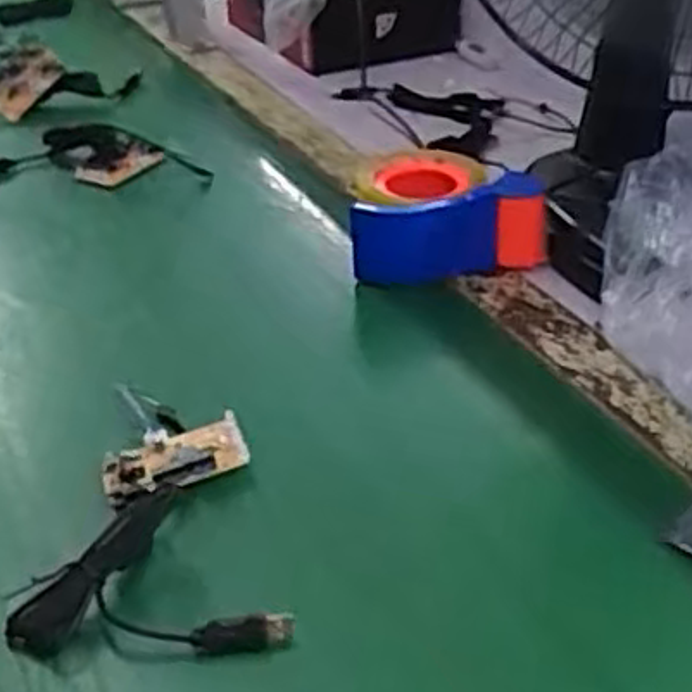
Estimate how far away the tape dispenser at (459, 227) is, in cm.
80.7
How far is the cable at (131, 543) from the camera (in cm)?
51.7
